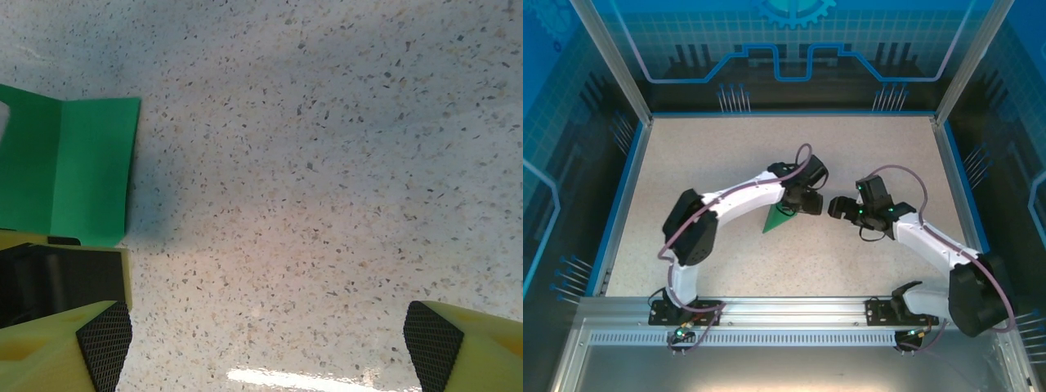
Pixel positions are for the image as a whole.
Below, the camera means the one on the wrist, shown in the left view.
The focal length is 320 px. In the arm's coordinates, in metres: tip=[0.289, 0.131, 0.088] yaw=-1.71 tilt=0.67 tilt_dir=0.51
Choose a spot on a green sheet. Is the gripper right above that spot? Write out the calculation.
Green sheet: pixel (91, 167)
Spot straight below the gripper: (334, 273)
Gap right in the picture ≈ -0.192 m
Gap up in the picture ≈ 0.071 m
Picture right, in the arm's axes = (cos(yaw), sin(yaw)) = (cos(-1.71), sin(-1.71)) = (-0.139, -0.990)
Picture up, in the arm's axes = (-sin(yaw), cos(yaw)) = (0.990, -0.139)
Move = gap right × picture right + gap up × picture up = -0.192 × (-0.139, -0.990) + 0.071 × (0.990, -0.139) = (0.097, 0.180) m
Target = tip + move = (0.289, 0.131) + (0.097, 0.180) = (0.386, 0.311) m
Distance to move = √(0.097² + 0.180²) = 0.204 m
Lined up (within 0.02 m)? 0.204 ≥ 0.02, so no
